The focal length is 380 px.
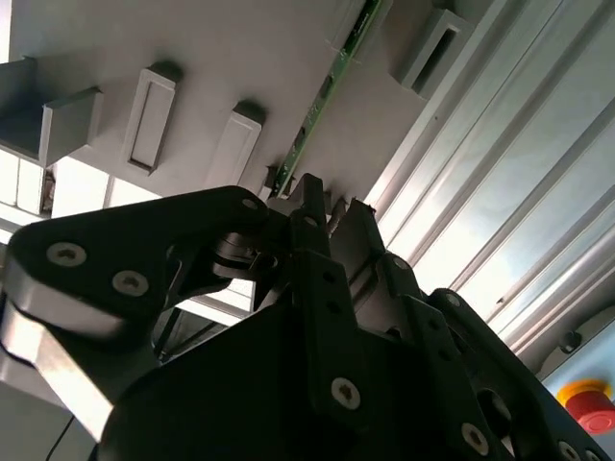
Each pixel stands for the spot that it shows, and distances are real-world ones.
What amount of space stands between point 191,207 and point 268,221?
25 mm

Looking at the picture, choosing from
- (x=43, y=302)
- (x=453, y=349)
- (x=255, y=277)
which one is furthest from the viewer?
(x=255, y=277)

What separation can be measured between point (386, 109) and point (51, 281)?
0.584 ft

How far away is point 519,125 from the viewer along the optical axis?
20.9 centimetres

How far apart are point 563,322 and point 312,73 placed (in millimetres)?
257

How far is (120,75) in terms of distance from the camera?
0.652 feet

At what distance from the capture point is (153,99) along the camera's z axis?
0.643ft

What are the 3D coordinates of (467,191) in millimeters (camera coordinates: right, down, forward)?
(99, -22, 232)

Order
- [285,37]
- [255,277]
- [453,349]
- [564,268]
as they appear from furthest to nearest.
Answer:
[564,268] → [285,37] → [255,277] → [453,349]

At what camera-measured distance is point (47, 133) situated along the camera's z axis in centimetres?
17.7

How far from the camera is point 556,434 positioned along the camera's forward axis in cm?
8.3

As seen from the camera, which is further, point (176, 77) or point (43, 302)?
point (176, 77)

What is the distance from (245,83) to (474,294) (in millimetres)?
212

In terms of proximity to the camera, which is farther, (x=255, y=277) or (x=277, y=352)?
(x=255, y=277)

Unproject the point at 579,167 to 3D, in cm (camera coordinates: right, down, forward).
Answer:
(16.0, -3.5, 22.0)

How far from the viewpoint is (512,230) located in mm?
244

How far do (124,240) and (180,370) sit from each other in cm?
3.2

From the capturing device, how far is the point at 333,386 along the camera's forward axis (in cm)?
6.5

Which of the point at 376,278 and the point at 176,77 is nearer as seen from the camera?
the point at 376,278

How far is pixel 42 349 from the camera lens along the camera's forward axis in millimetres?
69

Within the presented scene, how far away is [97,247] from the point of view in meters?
0.075

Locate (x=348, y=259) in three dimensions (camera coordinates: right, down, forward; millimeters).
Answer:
(15, 12, 137)

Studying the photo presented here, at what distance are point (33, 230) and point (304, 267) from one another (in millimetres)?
56
